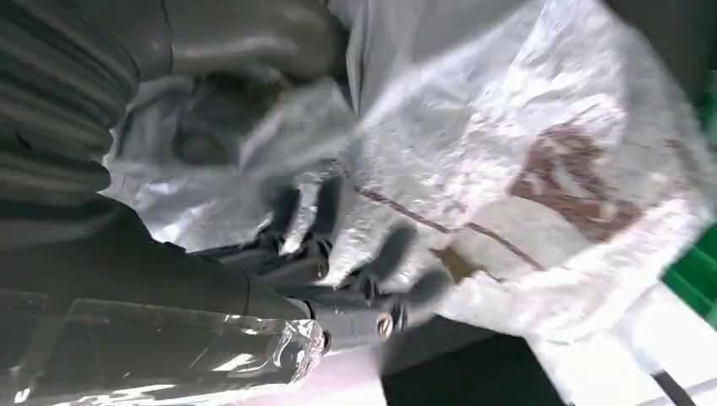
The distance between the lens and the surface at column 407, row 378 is 34.1 cm.
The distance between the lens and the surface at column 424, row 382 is 33.3 cm.
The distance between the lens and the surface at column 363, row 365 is 31.8 cm.
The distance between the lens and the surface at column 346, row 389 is 34.0 cm.
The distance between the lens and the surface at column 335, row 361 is 30.2 cm.
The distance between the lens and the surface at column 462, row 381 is 32.1 cm.
